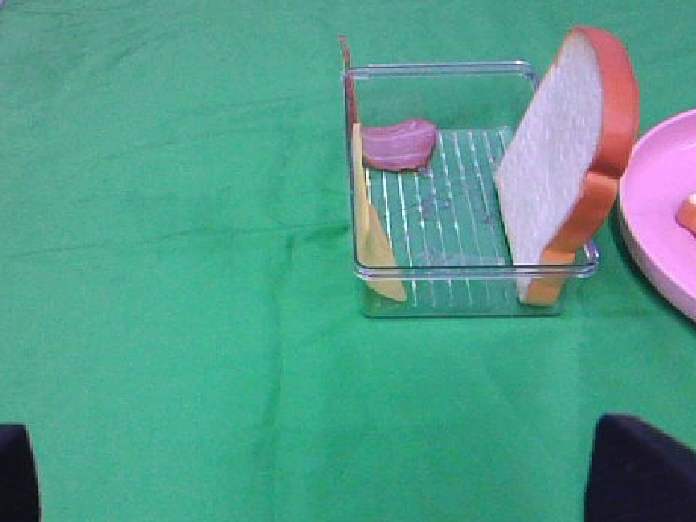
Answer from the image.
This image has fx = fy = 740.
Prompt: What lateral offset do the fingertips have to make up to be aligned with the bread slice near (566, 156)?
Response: 14.0 cm to the right

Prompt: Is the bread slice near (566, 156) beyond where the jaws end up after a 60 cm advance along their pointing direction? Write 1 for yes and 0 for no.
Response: 0

